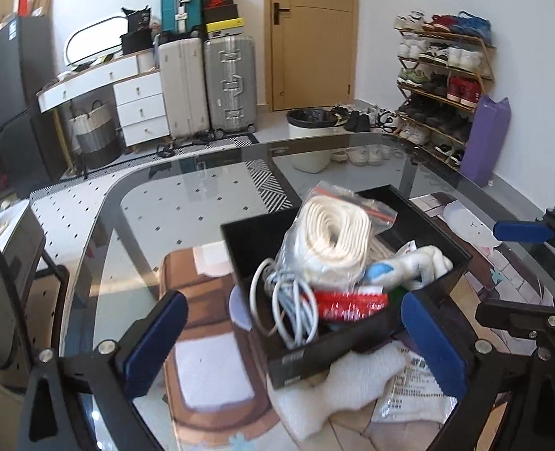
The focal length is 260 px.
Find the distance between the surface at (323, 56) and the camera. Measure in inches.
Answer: Around 79 inches.
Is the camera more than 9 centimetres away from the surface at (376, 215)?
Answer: yes
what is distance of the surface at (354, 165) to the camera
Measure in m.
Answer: About 0.46 metres.
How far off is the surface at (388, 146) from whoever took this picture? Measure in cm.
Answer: About 54 centimetres from the camera.
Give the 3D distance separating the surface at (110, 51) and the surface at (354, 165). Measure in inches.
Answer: 80 inches or so.
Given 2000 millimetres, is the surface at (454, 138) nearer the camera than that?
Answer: yes
